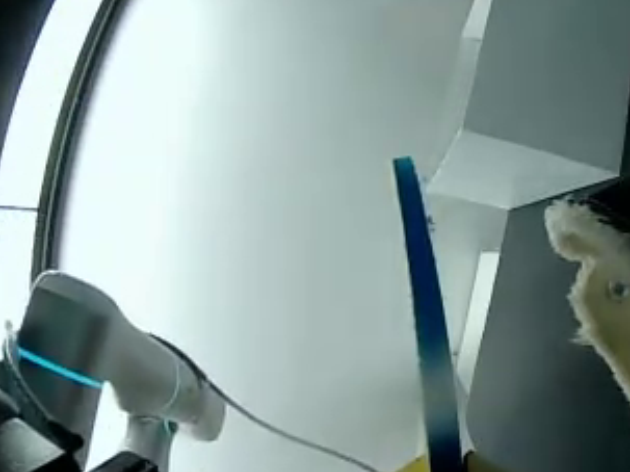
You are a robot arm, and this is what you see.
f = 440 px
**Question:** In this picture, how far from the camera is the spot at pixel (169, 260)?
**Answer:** roughly 169.1 cm

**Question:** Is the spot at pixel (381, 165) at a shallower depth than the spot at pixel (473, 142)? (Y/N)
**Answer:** N

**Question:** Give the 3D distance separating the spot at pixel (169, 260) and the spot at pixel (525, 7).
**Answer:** roughly 159.5 cm

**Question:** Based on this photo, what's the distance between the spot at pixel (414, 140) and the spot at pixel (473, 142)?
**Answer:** roughly 122.5 cm

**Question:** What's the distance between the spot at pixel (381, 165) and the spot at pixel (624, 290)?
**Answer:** roughly 144.2 cm

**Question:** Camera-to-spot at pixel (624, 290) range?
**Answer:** roughly 13.0 cm

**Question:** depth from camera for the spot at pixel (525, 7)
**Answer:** roughly 31.3 cm

